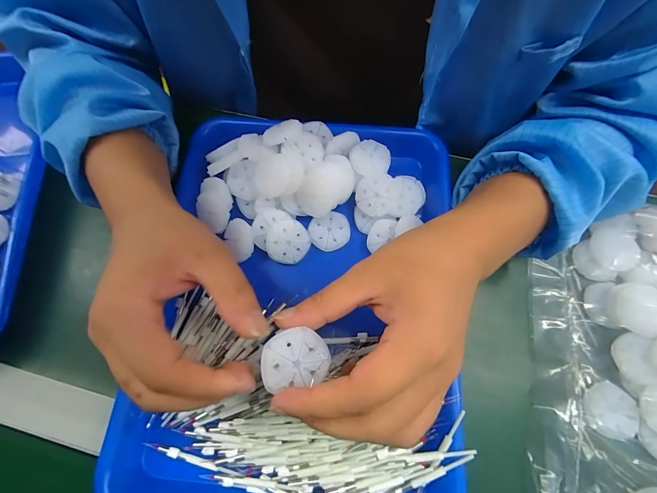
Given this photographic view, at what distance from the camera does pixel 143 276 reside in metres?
0.174

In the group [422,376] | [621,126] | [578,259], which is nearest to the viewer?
[422,376]

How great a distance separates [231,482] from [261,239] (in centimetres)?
18.3

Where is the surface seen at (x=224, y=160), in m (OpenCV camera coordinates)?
(-0.097, -0.081, 0.295)

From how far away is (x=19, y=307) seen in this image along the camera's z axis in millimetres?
284

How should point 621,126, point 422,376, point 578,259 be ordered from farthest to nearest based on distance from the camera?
point 578,259
point 621,126
point 422,376

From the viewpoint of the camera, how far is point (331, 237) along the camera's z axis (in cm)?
29.1

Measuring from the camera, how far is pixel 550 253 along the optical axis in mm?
244

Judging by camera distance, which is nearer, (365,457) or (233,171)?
(365,457)

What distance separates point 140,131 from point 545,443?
398 millimetres

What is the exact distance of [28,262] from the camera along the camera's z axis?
0.301 m

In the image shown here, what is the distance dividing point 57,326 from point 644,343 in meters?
0.487

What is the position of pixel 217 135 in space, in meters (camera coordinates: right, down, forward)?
(-0.109, -0.109, 0.311)

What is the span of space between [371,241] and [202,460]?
0.706ft

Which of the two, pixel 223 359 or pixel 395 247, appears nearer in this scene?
pixel 395 247

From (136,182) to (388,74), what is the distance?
0.256m

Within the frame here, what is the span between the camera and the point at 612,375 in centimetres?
25.3

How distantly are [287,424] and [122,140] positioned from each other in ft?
0.812

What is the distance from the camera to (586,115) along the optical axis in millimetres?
247

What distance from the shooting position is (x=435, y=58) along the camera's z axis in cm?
23.8

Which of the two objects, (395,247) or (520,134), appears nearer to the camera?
(395,247)

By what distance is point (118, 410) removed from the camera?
23.0 cm

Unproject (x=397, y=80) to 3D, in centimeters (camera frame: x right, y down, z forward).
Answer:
(7.1, -17.0, 32.5)
